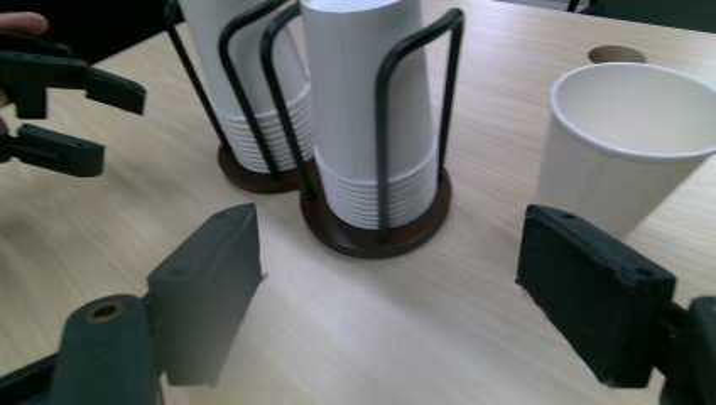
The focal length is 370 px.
> Please compare the spot at pixel (81, 230) and the spot at pixel (586, 51) and say which is nearer to the camera.
The spot at pixel (81, 230) is nearer.
> Which of the spot at pixel (436, 64) or the spot at pixel (463, 353) is the shorter distance from the camera?
The spot at pixel (463, 353), by the look of it.
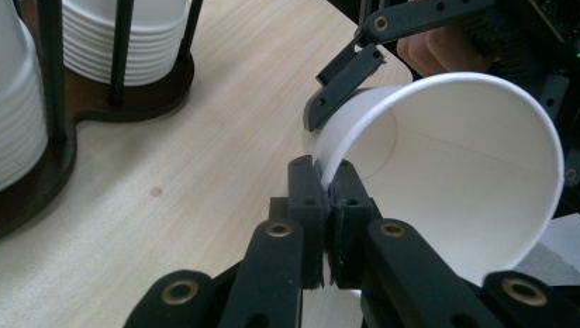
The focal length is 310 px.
> Please compare the spot at pixel (151, 62) and the spot at pixel (68, 276) and say which is nearer to the camera.
The spot at pixel (68, 276) is nearer.
> Which of the spot at pixel (206, 28) or the spot at pixel (54, 111) is the shorter distance from the camera?
The spot at pixel (54, 111), by the look of it.
